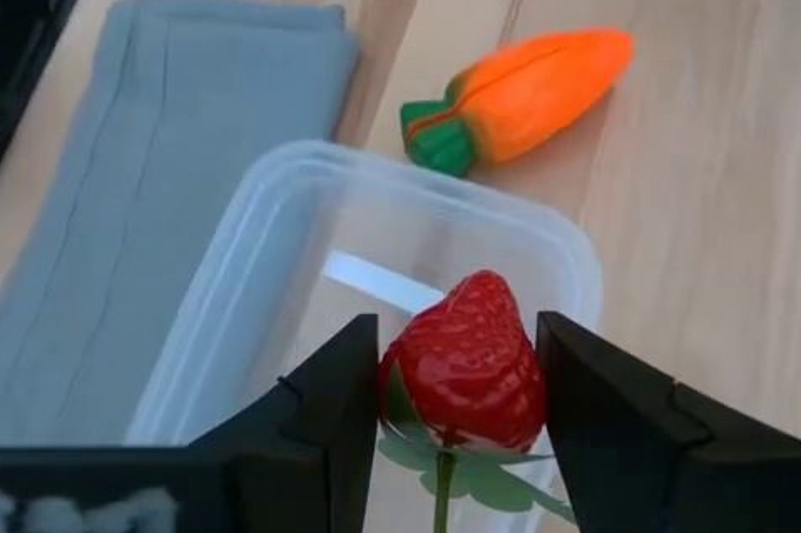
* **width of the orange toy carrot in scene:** 1.3 inches
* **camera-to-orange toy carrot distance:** 7.2 inches
